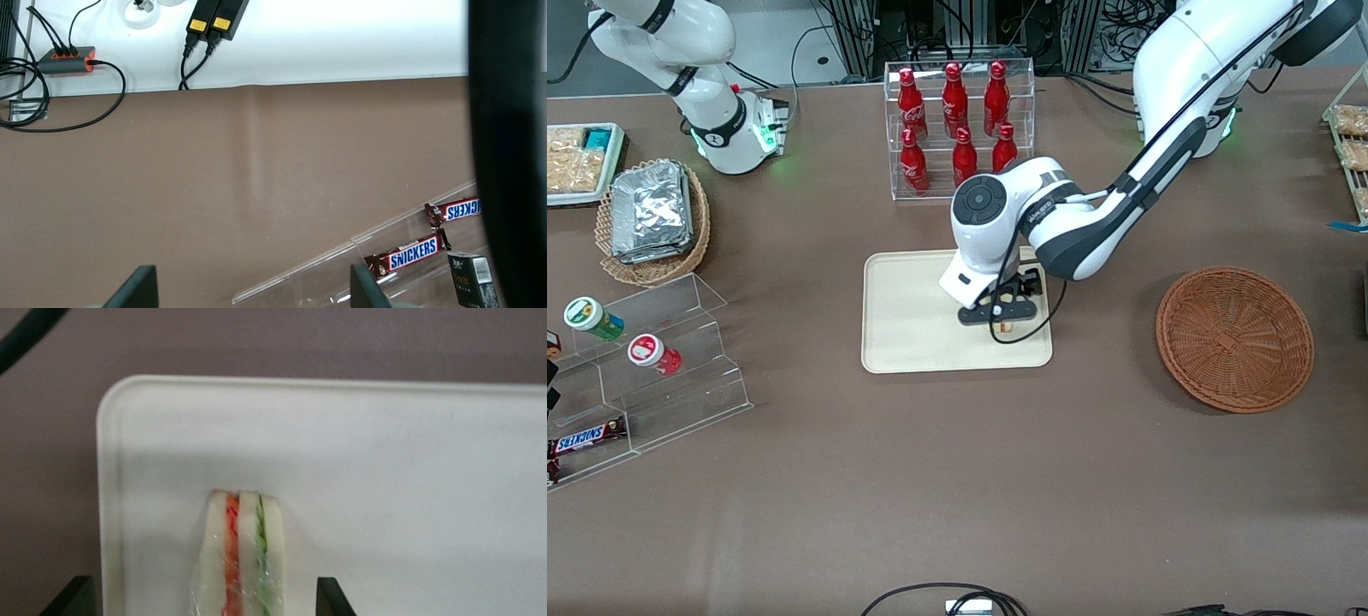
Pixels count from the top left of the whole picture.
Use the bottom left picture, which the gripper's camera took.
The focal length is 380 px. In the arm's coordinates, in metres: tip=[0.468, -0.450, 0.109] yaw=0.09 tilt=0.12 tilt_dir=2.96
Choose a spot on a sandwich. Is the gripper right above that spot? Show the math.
Sandwich: at (240, 597)
Where the gripper would land: (231, 526)
Gap right in the picture ≈ 0.008 m
Gap up in the picture ≈ -0.036 m
Picture right, in the arm's axes = (cos(yaw), sin(yaw)) = (cos(0.09), sin(0.09)) = (0.996, 0.090)
Picture up, in the arm's axes = (-sin(yaw), cos(yaw)) = (-0.090, 0.996)
Move = gap right × picture right + gap up × picture up = 0.008 × (0.996, 0.090) + (-0.036) × (-0.090, 0.996) = (0.011, -0.035) m
New position = tip + move = (0.468, -0.450) + (0.011, -0.035) = (0.479, -0.485) m
Distance to move = √(0.011² + (-0.035)²) = 0.037 m
Lined up (within 0.02 m)? 0.037 ≥ 0.02, so no
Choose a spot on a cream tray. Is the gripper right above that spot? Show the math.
Cream tray: at (410, 475)
Where the gripper would land: (231, 526)
Gap right in the picture ≈ 0.116 m
Gap up in the picture ≈ 0.030 m
Picture right, in the arm's axes = (cos(yaw), sin(yaw)) = (cos(0.09), sin(0.09)) = (0.996, 0.090)
Picture up, in the arm's axes = (-sin(yaw), cos(yaw)) = (-0.090, 0.996)
Move = gap right × picture right + gap up × picture up = 0.116 × (0.996, 0.090) + 0.030 × (-0.090, 0.996) = (0.113, 0.040) m
New position = tip + move = (0.468, -0.450) + (0.113, 0.040) = (0.581, -0.410) m
Distance to move = √(0.113² + 0.040²) = 0.120 m
Lined up (within 0.02 m)? 0.120 ≥ 0.02, so no
